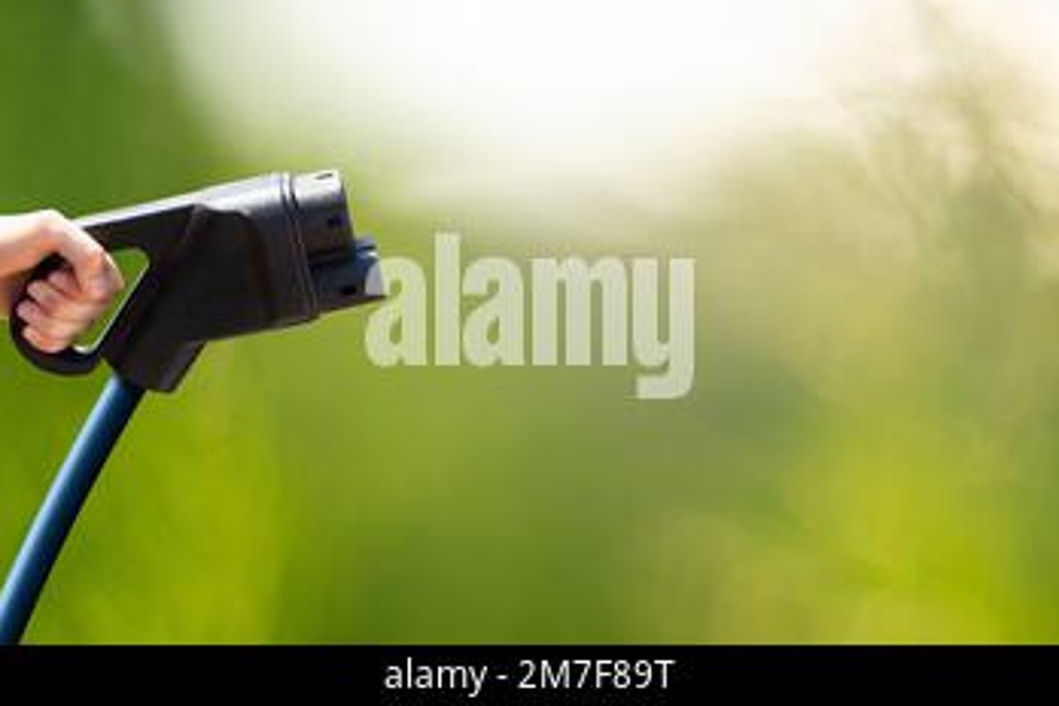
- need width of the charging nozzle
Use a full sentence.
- In reality, the charging nozzle is 0.09 m wide.
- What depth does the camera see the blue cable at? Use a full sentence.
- From where the picture was taken, the blue cable is about 1.78 m away.
